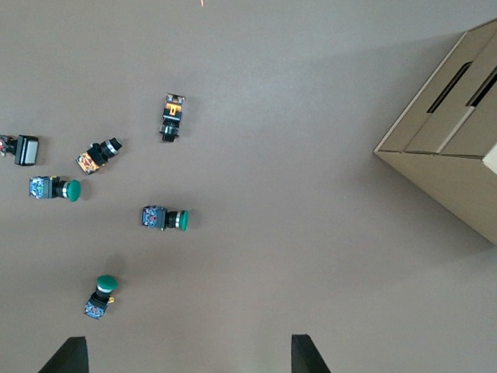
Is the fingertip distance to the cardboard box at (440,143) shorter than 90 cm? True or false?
true

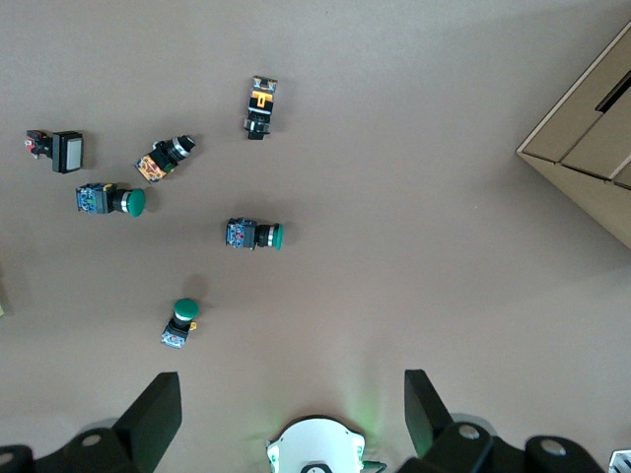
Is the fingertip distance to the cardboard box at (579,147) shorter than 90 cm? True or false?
true

